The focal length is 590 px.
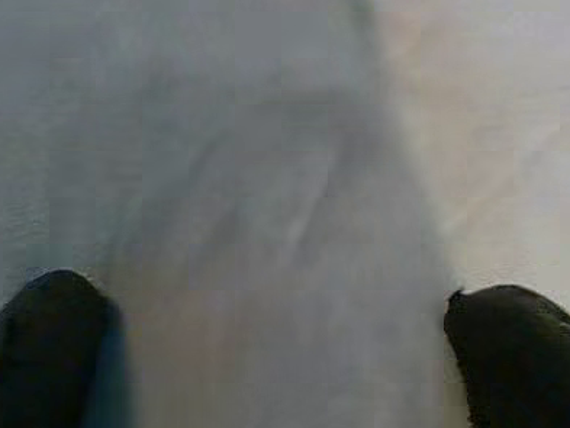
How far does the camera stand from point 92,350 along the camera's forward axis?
0.090 meters

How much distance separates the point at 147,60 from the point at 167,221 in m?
0.037

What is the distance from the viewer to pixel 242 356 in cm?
10.0

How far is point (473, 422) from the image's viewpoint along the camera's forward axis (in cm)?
8.8

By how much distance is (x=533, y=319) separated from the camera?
0.088 meters

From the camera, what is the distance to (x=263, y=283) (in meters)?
0.105

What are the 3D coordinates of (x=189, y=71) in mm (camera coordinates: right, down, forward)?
(-20, -29, 124)

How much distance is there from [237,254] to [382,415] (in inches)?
1.49

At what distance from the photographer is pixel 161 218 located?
0.110 m

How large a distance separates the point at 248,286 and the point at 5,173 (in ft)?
0.173

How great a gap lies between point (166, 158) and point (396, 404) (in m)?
0.063

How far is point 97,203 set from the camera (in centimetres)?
11.1

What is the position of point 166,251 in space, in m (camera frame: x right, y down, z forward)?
(-0.022, 0.007, 0.107)

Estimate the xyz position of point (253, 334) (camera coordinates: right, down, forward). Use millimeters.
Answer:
(-6, 21, 101)

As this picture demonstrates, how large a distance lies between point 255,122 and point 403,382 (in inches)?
2.33

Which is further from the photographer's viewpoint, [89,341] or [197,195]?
[197,195]

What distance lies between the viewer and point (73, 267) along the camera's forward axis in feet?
0.338

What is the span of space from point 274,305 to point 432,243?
0.033 metres

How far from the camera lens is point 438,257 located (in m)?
0.112

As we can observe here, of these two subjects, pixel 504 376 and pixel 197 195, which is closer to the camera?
pixel 504 376

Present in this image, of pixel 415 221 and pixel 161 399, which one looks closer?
pixel 161 399
